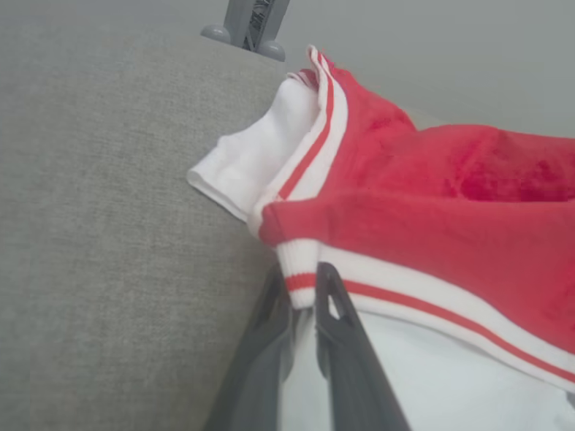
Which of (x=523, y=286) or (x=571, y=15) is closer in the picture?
(x=523, y=286)

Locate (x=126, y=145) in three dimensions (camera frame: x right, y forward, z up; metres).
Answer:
(-0.063, 0.147, 0.027)

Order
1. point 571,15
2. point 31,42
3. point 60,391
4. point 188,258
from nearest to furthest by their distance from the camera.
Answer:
1. point 60,391
2. point 188,258
3. point 31,42
4. point 571,15

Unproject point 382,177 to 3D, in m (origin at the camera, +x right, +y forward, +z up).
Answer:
(0.042, 0.158, 0.016)

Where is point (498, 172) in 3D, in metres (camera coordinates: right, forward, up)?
(0.112, 0.185, 0.023)

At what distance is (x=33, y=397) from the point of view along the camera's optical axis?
8.6cm

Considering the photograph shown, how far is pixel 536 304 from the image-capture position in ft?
0.486

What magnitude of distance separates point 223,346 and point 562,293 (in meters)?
0.152

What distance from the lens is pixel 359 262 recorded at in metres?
0.126

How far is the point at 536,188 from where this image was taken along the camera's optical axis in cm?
17.7

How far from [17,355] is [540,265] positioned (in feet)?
0.617

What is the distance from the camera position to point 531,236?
0.143 metres

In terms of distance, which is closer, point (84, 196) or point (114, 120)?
point (84, 196)

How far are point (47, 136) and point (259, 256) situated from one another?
0.088 metres

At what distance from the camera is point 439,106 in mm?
619

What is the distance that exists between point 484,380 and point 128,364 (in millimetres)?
125

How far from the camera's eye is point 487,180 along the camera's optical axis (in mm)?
184

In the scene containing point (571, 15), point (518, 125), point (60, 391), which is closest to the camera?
point (60, 391)

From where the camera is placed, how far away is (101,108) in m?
0.157

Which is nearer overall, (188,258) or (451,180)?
(188,258)

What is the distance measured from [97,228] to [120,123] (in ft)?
0.181

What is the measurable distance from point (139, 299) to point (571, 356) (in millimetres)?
178

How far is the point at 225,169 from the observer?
0.150m
